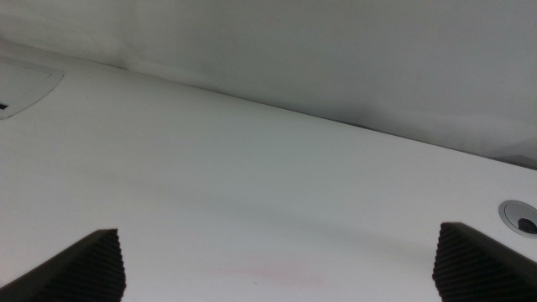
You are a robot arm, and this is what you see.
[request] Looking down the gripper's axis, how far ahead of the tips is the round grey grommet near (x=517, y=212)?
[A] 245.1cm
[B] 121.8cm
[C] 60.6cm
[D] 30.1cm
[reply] [D] 30.1cm
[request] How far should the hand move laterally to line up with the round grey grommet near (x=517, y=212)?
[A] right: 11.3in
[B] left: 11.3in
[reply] [A] right: 11.3in
